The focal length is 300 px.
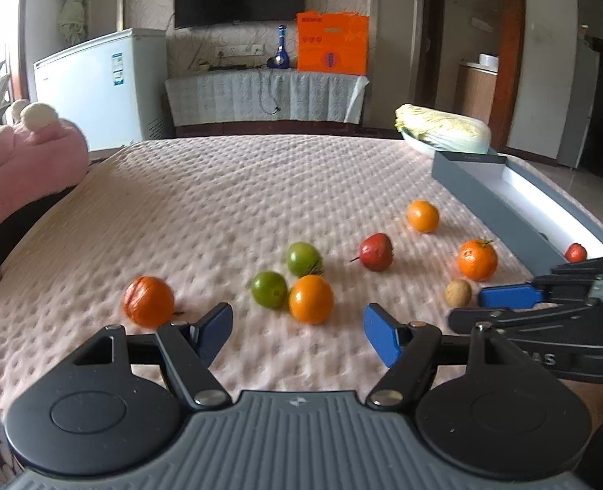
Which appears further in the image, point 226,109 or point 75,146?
point 226,109

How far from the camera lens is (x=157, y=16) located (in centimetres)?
153.4

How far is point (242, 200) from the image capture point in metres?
0.348

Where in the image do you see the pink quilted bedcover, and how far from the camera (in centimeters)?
[235, 188], 37.4 centimeters

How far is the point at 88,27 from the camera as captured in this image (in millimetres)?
1430

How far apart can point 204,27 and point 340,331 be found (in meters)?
2.297

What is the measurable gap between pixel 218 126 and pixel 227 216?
1651 millimetres

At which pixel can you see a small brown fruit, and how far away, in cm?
[458, 293], 20.8 cm

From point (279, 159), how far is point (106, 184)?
278mm

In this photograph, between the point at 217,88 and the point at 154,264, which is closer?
the point at 154,264

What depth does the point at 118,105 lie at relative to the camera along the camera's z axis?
137.7 centimetres

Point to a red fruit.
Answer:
(376,252)

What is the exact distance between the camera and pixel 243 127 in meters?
1.742

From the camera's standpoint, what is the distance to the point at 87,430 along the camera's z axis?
0.127ft

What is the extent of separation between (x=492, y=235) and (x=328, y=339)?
24.7 cm

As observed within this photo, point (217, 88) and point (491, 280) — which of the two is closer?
point (491, 280)

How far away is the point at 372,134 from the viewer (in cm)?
203.8

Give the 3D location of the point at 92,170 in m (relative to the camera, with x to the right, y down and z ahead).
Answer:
(-0.353, -0.124, 0.402)

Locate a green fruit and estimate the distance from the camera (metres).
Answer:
(269, 289), 0.207 metres

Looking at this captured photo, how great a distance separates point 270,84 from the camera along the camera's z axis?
5.177ft

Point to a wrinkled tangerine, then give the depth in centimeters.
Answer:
(148,301), 18.1 centimeters

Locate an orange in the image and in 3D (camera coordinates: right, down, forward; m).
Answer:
[311,299], at (0.007, 0.035, 0.194)

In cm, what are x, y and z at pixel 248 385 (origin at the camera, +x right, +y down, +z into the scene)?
(-3.2, 8.5, 16.4)
